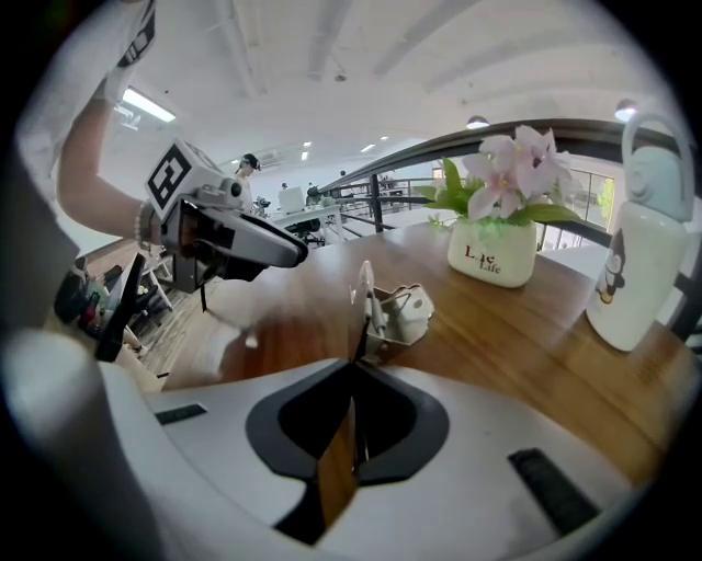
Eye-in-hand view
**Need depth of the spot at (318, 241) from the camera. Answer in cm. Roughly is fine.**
Depth: 317 cm.

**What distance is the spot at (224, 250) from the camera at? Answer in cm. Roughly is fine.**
Estimated at 13 cm.

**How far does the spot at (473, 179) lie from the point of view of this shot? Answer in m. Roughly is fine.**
Its depth is about 0.15 m.

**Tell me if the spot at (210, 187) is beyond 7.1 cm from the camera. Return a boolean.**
true

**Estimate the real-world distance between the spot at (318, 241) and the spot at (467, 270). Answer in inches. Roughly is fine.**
Estimated: 124 in.

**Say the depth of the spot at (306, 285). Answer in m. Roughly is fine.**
Roughly 0.26 m.

